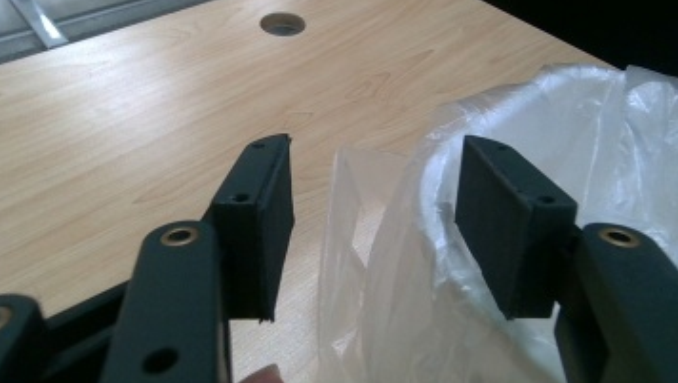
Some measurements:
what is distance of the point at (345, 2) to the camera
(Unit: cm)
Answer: Around 49cm.
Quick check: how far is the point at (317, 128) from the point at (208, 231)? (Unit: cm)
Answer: 27cm
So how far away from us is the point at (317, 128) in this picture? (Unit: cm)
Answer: Around 35cm.
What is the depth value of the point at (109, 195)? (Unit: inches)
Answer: Its depth is about 11in.
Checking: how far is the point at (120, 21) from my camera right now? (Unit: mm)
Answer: The camera is 1522mm from the point at (120, 21).
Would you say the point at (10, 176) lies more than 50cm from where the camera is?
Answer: no
